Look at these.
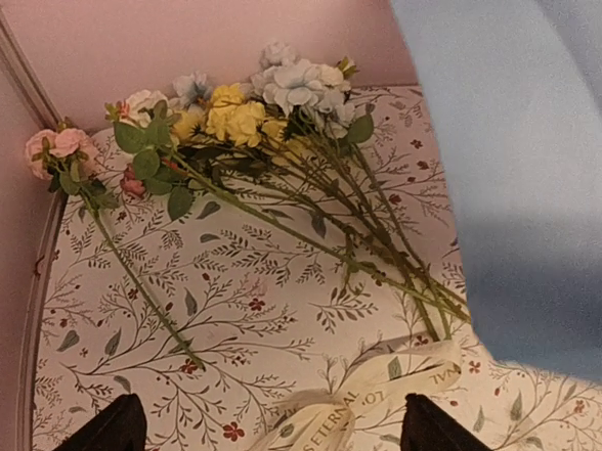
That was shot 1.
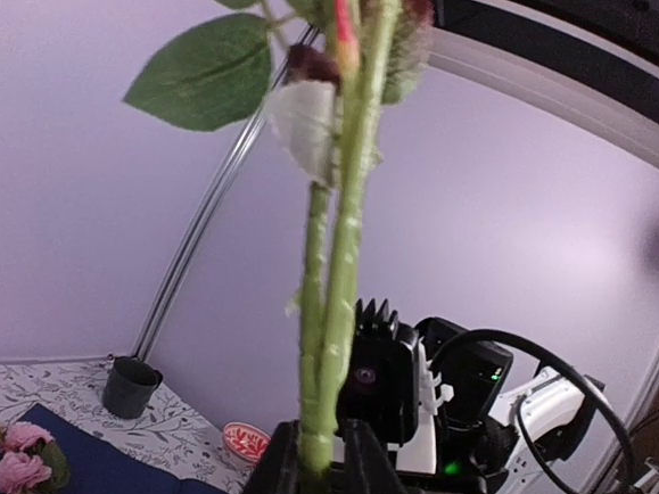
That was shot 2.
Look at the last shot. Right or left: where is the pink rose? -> Left.
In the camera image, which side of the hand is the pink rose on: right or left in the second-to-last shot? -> Left.
